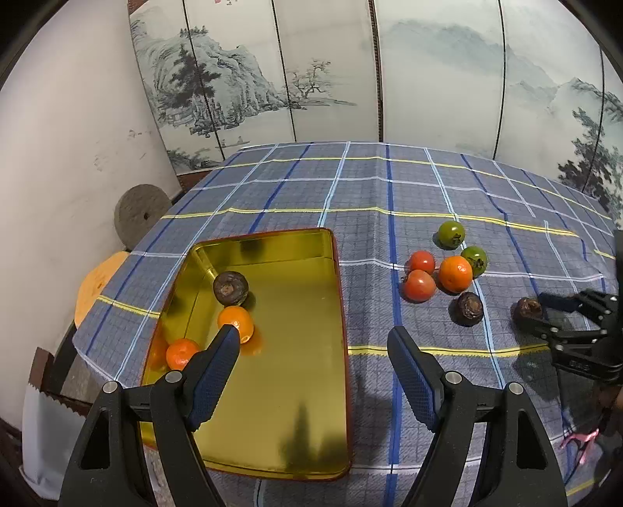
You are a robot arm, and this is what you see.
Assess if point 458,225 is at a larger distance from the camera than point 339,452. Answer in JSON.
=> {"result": true}
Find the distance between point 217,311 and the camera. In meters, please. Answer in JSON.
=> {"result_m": 0.256}
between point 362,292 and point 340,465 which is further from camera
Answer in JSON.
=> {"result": "point 362,292"}
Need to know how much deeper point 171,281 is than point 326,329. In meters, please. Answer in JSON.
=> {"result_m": 0.072}
